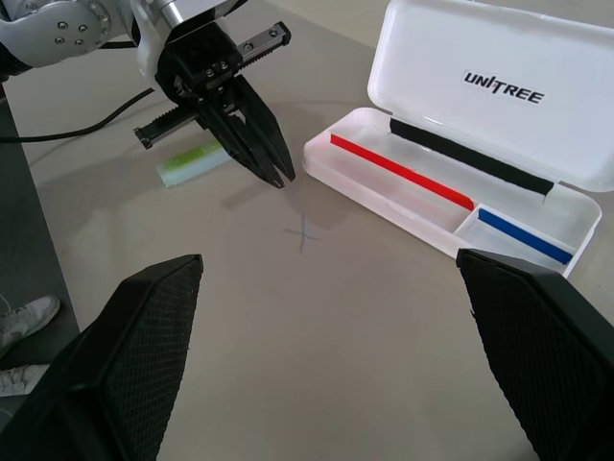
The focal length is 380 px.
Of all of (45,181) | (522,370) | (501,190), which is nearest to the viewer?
(522,370)

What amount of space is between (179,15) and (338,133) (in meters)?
0.169

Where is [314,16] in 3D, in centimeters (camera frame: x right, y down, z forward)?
(1.8, -29.0, 51.5)

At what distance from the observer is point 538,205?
0.857ft

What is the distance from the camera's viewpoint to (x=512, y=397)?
76 mm

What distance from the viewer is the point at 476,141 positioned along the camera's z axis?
0.893 feet

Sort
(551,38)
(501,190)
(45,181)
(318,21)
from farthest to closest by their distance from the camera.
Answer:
(318,21), (45,181), (501,190), (551,38)

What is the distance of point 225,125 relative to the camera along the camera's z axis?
0.248m

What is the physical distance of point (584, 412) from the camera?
58 mm

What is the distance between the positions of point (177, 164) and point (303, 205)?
0.125 meters

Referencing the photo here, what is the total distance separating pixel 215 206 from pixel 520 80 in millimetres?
236

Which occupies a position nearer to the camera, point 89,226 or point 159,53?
point 159,53

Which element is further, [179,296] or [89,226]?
[89,226]

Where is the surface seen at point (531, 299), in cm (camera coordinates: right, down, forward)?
(4.3, 1.3, 7.0)

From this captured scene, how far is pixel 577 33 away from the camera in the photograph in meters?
0.208

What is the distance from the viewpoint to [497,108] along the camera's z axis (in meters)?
0.254

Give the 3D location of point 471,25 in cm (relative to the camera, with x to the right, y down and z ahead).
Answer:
(11.0, -13.2, 24.2)

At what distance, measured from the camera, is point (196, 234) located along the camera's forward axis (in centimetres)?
29.6

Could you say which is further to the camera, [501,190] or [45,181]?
[45,181]

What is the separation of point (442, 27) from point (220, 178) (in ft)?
0.683

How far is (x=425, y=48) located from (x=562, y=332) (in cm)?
25.8

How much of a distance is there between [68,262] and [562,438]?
1.061ft

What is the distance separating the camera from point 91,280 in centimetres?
28.0
